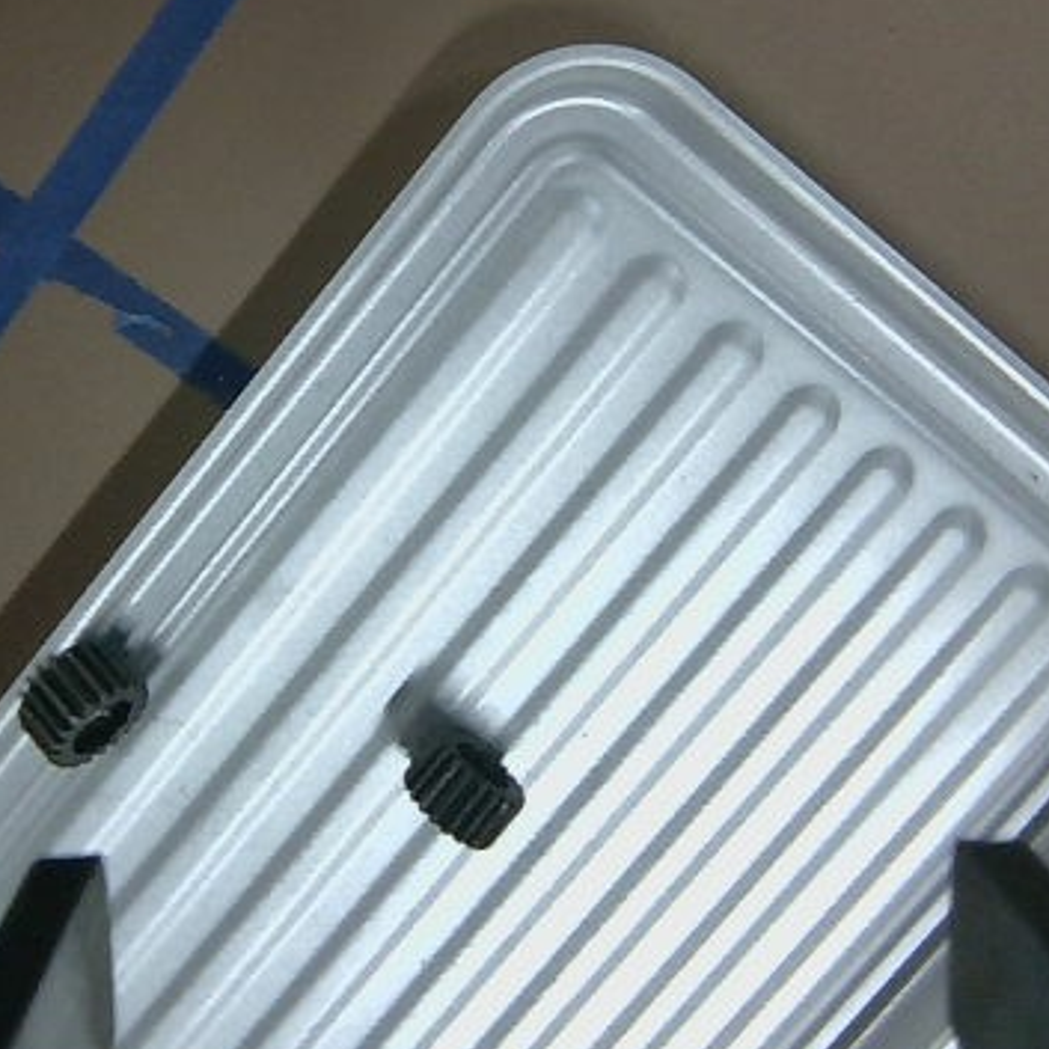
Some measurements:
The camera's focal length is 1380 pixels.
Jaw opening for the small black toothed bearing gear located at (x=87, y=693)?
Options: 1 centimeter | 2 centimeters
2 centimeters
